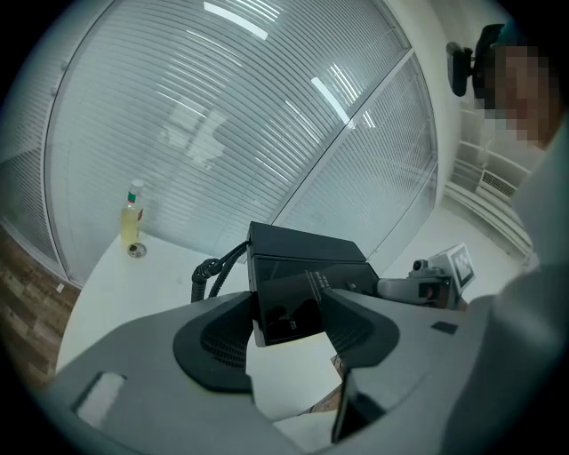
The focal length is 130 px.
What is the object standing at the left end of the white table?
It's a bottle with yellowish liquid in it.
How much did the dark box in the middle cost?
I can't tell its price from the photo.
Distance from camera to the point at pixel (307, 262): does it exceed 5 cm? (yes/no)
yes
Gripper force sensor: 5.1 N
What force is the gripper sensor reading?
The gripper force sensor reads 5.1 N.
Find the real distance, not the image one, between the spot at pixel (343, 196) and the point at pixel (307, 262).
about 62.8 cm
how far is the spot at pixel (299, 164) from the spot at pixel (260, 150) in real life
about 15.7 cm
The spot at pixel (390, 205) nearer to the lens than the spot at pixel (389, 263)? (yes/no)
yes
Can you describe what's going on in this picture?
A gripper's dark jaws are at a black box on a white table, with a bottle off to the left, blinds behind glass panels in the background, and a person partly in view on the right.
